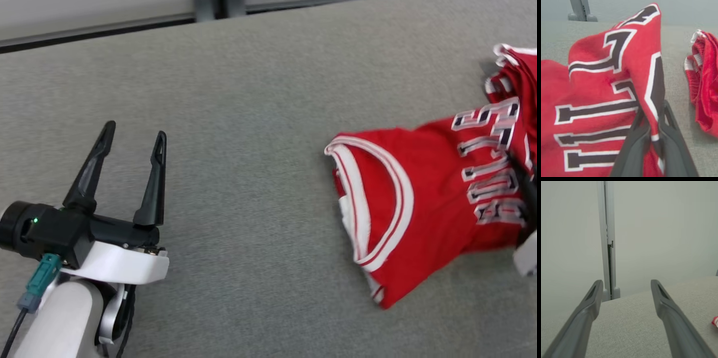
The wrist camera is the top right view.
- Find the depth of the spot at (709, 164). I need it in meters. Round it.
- ~0.15 meters
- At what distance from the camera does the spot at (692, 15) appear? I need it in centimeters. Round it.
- ~61 centimeters
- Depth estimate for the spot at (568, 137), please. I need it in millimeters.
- ~150 millimeters
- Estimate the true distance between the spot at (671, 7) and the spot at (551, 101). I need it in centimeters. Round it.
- ~58 centimeters
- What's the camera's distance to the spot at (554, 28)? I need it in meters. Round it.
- ~0.33 meters
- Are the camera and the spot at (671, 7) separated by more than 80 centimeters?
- No
